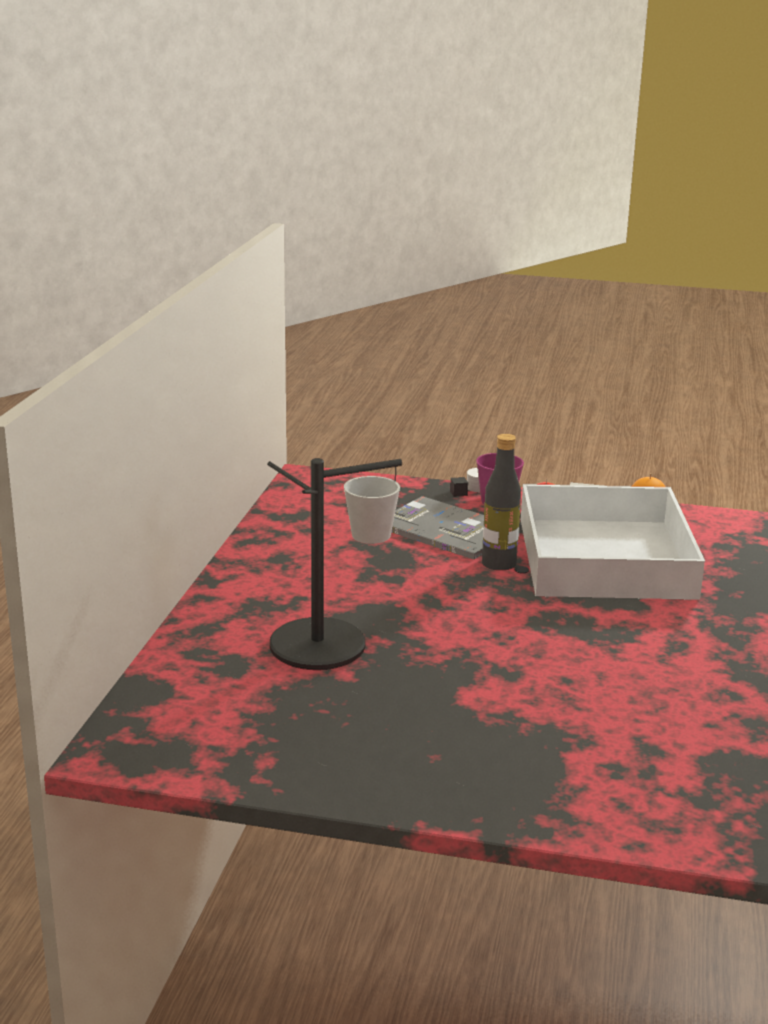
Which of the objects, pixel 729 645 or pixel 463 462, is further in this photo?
pixel 463 462

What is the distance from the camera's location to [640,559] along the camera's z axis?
219.4 cm

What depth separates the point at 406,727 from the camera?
1859 millimetres

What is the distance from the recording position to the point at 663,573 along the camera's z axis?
2.20 m

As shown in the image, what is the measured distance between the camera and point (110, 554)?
6.177 ft

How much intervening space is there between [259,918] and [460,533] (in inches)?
31.23

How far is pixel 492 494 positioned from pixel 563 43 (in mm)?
5068

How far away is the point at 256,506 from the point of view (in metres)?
2.53

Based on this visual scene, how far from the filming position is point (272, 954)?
2.39 m

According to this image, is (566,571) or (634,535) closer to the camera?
(566,571)

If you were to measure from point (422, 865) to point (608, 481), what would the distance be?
2.06 metres

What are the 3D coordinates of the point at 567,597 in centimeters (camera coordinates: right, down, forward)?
(30.0, 14.0, 222.1)

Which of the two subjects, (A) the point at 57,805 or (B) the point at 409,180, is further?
(B) the point at 409,180

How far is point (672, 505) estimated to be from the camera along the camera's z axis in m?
2.43

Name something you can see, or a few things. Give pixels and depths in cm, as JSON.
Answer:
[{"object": "cup", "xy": [371, 507], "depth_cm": 195.2}, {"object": "bin", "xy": [609, 534], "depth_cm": 244.1}]

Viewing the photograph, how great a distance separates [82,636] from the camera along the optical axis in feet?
5.96

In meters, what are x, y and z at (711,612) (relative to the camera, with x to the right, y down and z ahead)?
(0.526, 0.161, 2.182)

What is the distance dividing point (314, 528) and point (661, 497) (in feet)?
2.60
